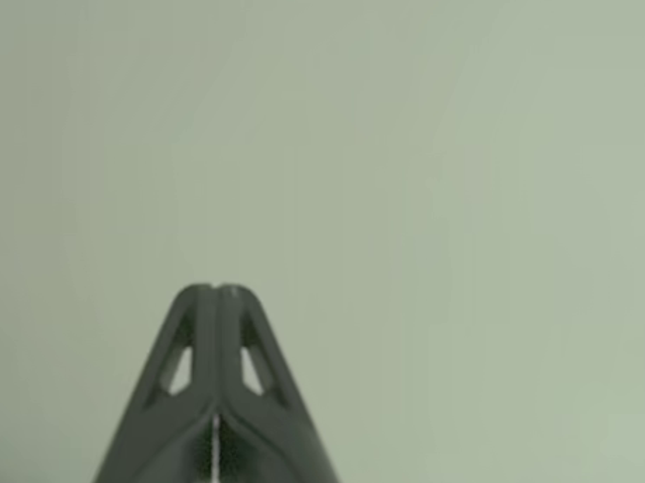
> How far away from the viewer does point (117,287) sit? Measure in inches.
27.1 inches
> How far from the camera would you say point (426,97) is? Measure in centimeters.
61.3 centimeters
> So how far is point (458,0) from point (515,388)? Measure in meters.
0.404 meters
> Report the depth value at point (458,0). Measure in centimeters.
57.7 centimeters
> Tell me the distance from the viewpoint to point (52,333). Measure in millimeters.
711 millimeters
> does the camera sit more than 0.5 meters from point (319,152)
yes
